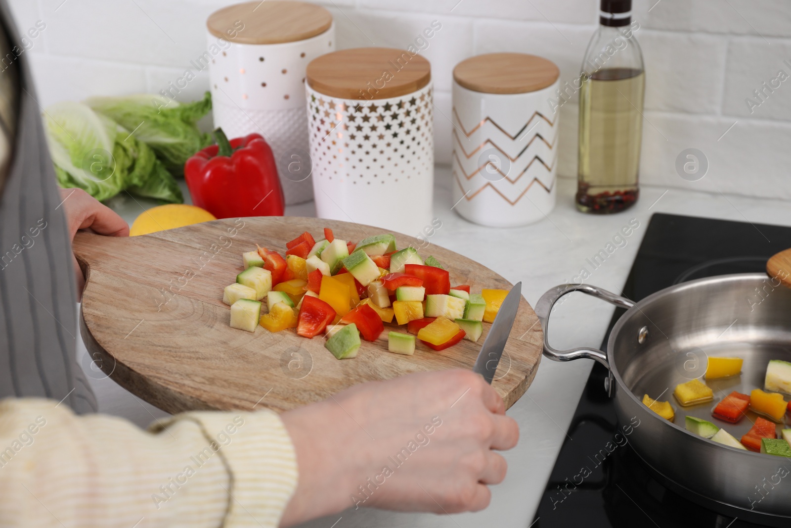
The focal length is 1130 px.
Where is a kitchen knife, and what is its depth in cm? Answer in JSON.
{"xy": [498, 335], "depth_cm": 72.3}
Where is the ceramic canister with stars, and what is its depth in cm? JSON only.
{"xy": [372, 138], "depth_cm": 92.3}
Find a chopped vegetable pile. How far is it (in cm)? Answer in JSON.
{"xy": [358, 294], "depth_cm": 80.1}
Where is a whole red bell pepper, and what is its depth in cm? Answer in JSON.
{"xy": [236, 178], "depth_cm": 98.8}
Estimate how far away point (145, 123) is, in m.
1.089
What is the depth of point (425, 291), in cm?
78.7
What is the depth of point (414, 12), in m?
1.035
